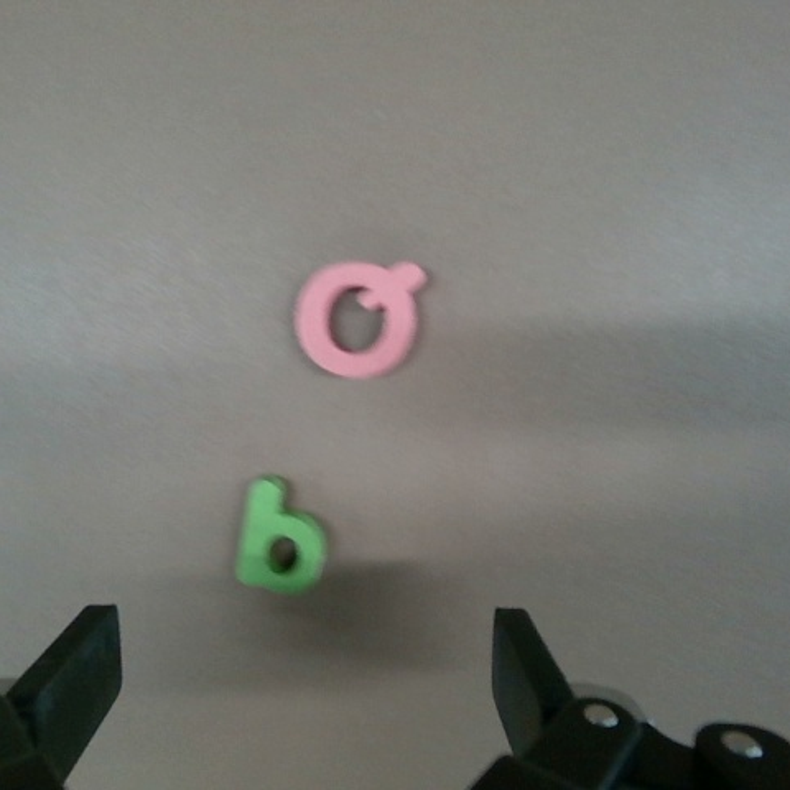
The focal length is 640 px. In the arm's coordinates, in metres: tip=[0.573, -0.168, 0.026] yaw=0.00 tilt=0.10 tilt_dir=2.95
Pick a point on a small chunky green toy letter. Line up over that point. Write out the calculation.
Small chunky green toy letter: pixel (283, 542)
Going straight down, the gripper lands at: (323, 595)
Offset right in the image ≈ -0.011 m
Offset up in the image ≈ 0.017 m
Image right, in the arm's axes = (cos(yaw), sin(yaw)) = (cos(0.00), sin(0.00)) = (1.000, 0.000)
Image up, in the arm's axes = (-sin(yaw), cos(yaw)) = (0.000, 1.000)
Move = offset right × image right + offset up × image up = -0.011 × (1.000, 0.000) + 0.017 × (0.000, 1.000) = (-0.011, 0.017) m
Goal = tip + move = (0.573, -0.168) + (-0.011, 0.017) = (0.562, -0.151) m
Length of the move = √((-0.011)² + 0.017²) = 0.02025 m
Lined up to begin with (within 0.02 m)? 0.02025 ≥ 0.02, so no
